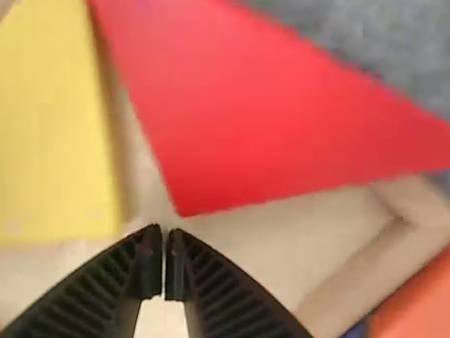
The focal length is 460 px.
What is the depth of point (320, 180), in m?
0.10
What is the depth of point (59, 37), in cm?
9.6
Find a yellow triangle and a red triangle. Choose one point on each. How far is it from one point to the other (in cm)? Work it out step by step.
Yellow triangle: at (11, 167), depth ≈ 10.5 cm
Red triangle: at (250, 114), depth ≈ 9.7 cm
Gap in the image plane ≈ 5.5 cm
Depth gap = 10.5 − 9.7 = 0.8 cm
Straight-line distance = √(gap in the image plane² + depth gap²) = √(5.5² + 0.8²) = 5.6 cm
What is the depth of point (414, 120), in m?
0.09
